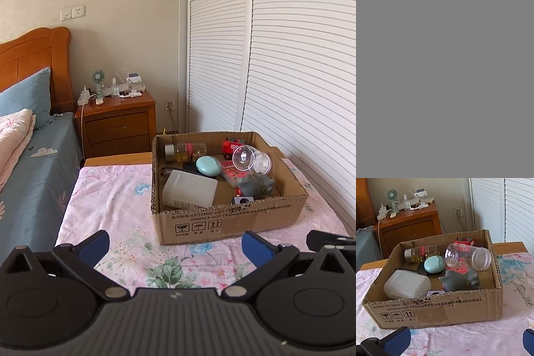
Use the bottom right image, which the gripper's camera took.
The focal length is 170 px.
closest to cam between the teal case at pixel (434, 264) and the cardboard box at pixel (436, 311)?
Comparing how far the teal case at pixel (434, 264) and the cardboard box at pixel (436, 311) are from the camera, the nearer is the cardboard box.
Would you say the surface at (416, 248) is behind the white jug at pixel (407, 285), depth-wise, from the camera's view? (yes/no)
yes
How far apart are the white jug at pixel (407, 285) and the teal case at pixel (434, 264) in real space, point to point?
Between the white jug at pixel (407, 285) and the teal case at pixel (434, 264), the distance is 9.2 centimetres.
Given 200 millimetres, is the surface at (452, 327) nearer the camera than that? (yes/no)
no
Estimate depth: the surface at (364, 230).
Seen from the camera, the surface at (364, 230) lies at a depth of 123.5 centimetres.
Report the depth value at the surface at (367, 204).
From the lens, the surface at (367, 204) is about 125.4 centimetres away.
